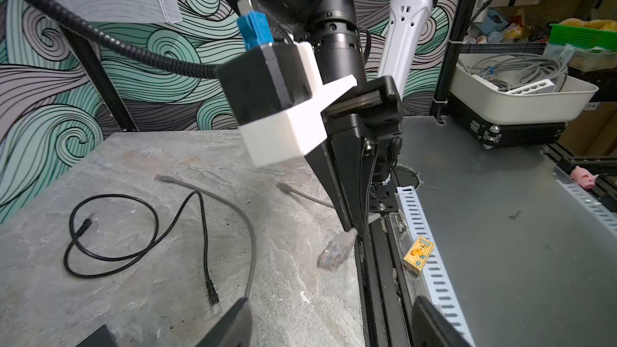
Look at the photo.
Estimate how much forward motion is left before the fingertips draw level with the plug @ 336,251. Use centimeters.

4.5 centimeters

